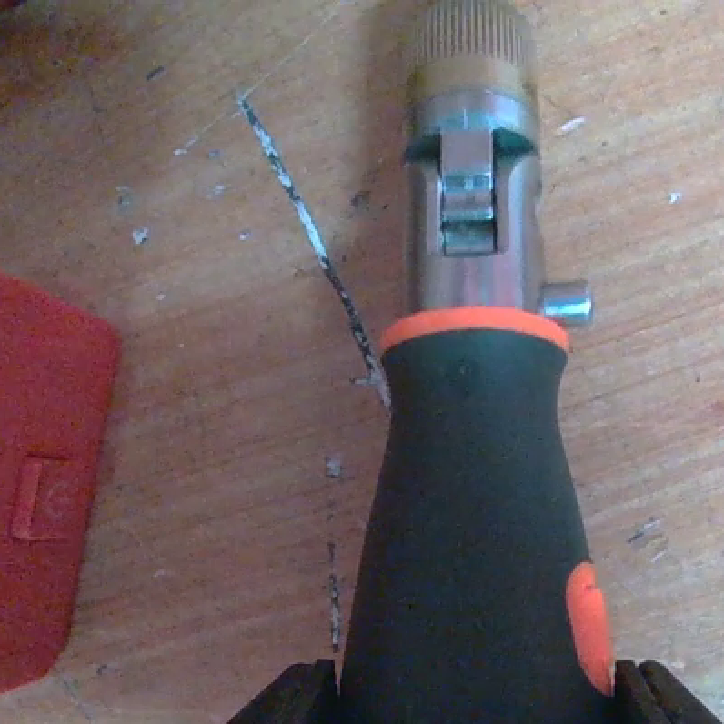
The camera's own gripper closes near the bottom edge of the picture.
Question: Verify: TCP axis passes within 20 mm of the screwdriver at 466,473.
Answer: no

